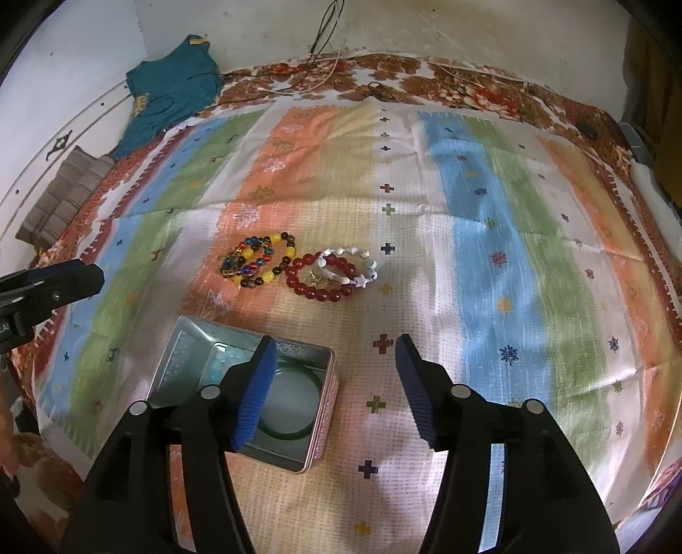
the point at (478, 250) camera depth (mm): 284
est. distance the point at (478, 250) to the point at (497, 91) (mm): 684
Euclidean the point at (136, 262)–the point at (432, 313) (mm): 415
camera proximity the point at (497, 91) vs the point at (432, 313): point at (432, 313)
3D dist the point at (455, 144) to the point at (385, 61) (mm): 510
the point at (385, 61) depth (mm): 632
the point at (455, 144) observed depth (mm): 417
